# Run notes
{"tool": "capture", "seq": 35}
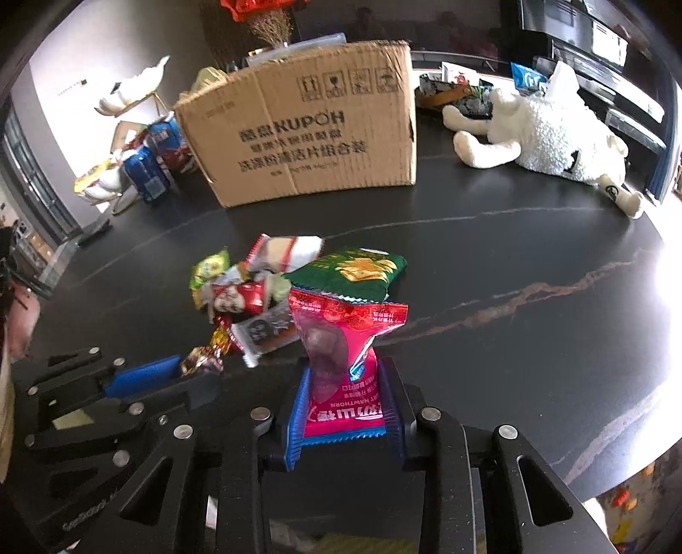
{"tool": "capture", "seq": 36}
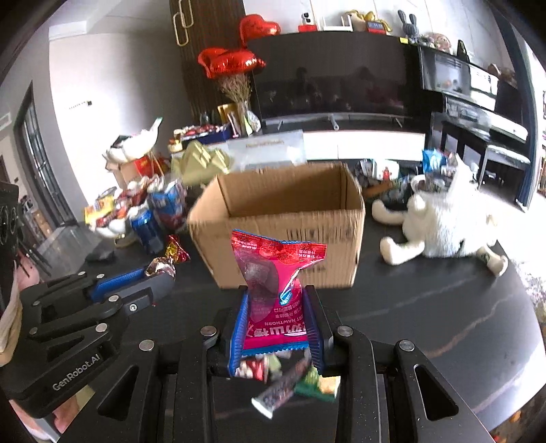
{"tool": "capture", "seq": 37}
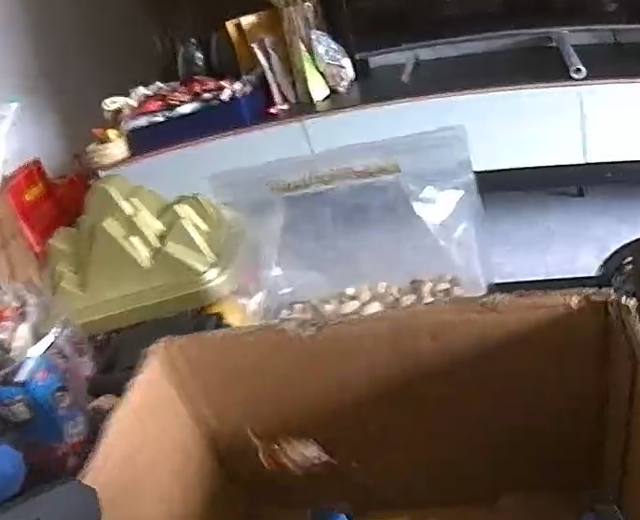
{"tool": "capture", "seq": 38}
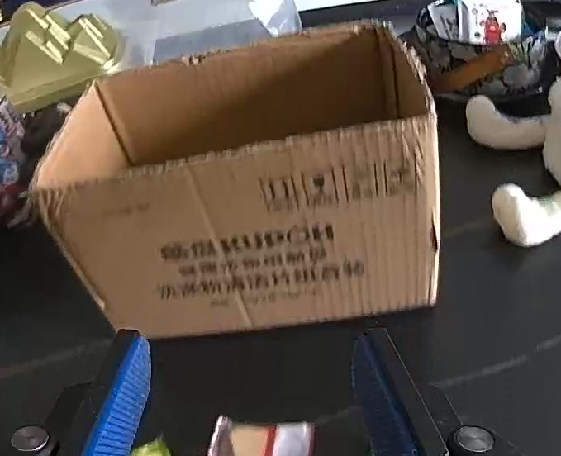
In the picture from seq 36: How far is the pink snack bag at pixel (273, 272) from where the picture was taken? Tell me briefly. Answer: Its depth is about 115 mm.
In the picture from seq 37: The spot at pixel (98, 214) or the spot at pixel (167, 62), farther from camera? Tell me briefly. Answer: The spot at pixel (167, 62).
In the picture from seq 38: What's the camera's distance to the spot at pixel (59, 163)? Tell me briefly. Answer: 309 mm.
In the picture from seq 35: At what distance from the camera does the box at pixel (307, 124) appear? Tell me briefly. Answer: Around 206 mm.
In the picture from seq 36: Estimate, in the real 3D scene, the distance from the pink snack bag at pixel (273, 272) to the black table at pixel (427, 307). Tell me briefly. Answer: It comes to 298 mm.
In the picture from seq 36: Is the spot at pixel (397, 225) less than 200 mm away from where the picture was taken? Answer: No
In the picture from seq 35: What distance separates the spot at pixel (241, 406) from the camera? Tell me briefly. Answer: Looks like 159 mm.
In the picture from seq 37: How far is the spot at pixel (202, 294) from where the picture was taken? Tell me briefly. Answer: Somewhere near 459 mm.
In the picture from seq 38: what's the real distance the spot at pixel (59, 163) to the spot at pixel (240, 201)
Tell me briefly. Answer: It's about 130 mm.
